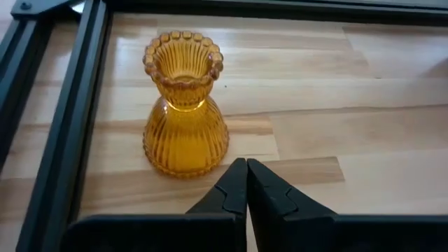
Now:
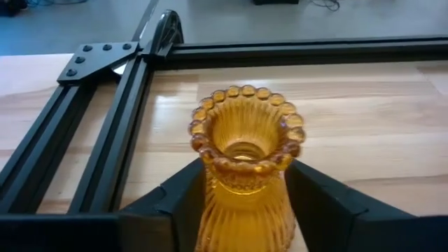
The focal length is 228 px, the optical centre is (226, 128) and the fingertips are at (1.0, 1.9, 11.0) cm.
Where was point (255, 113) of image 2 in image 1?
[192, 51]
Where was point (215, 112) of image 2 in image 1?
[162, 49]
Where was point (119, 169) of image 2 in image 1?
[90, 101]
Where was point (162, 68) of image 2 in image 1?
[122, 10]
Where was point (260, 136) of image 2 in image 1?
[196, 70]
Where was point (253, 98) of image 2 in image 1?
[190, 40]
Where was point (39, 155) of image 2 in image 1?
[10, 84]
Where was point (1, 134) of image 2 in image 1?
out of view
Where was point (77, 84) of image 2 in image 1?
[34, 18]
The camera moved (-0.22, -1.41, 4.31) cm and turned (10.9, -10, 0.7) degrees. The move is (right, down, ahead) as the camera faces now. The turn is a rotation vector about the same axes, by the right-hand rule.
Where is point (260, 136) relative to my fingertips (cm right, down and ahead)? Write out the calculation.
Match in image 1: (196, 70)
Lens distortion: too large to triangulate
Estimated depth: about 11.0 cm
Right of the camera = (x - centre x) * depth / focal length = (260 - 226) * 11.0 / 228 = 1.6 cm
Down from the camera = (y - centre y) * depth / focal length = (136 - 128) * 11.0 / 228 = 0.4 cm
From the fingertips = (right, down, depth) - fingertips = (1.6, 0.4, 11.0) - (1.0, 1.9, 11.0) = (0.6, -1.5, 0.0) cm
Would closing now pinch that exact spot? maybe
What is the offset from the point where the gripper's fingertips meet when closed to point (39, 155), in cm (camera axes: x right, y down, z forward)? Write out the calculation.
Match in image 1: (10, 84)
Lens distortion: small
Without the rotation = (10, 84) rotated by (-10.9, 10, -0.7) degrees = (78, 133)
Parallax in x = 78 - 39 = 39 px
Pixels from centre = 78 - 226 = -148 px
Depth = (focal length * move right - pixels from centre * move ahead) / parallax = (228 * (-0.22) - (-148) * 4.31) / 39 = (-50.16 - (-637.88)) / 39 = 587.72 / 39 = 15.1 cm
Right of the camera: about -12.6 cm
Down from the camera: about 1.8 cm
From the fingertips = (right, down, depth) - fingertips = (-12.6, 1.8, 15.1) - (1.0, 1.9, 11.0) = (-13.6, -0.1, 4.1) cm
Would closing now pinch that exact spot? no
